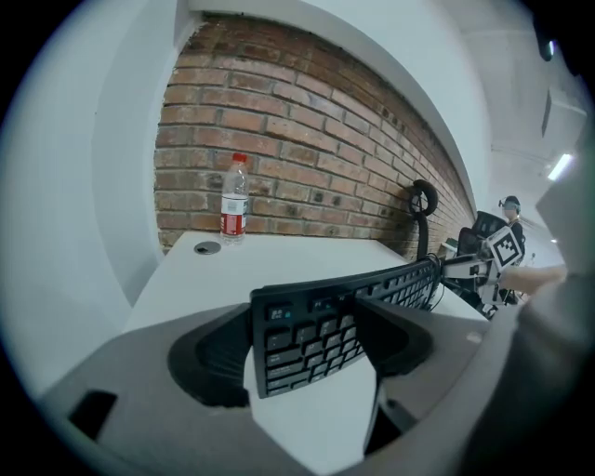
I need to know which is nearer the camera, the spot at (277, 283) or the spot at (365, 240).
The spot at (277, 283)
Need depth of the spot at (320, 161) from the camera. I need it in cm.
~41.6 cm
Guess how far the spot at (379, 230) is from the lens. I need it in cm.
~65.7 cm
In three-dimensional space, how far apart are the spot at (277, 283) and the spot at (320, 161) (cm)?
~38.0 cm
